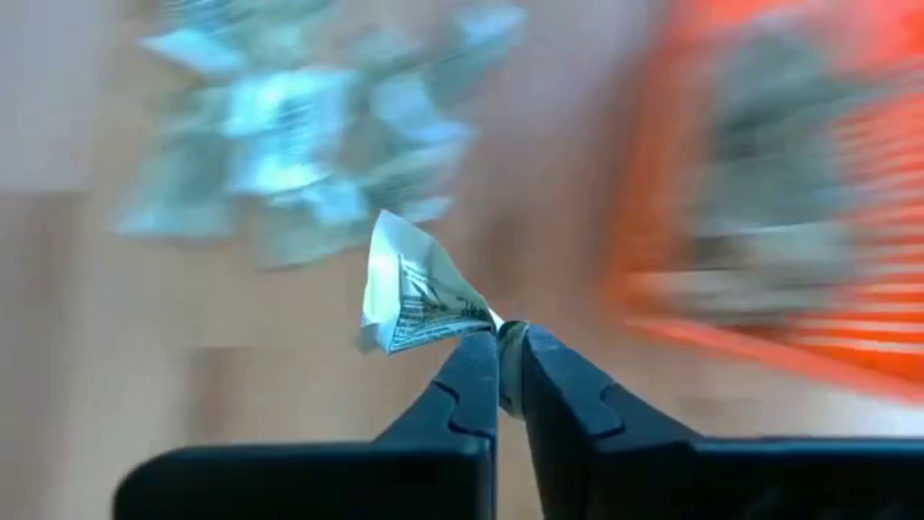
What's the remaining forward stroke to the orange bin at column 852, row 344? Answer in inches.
2.2 in
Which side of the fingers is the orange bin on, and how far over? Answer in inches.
right 5.3 in
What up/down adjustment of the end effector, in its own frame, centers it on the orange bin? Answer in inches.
down 1.4 in
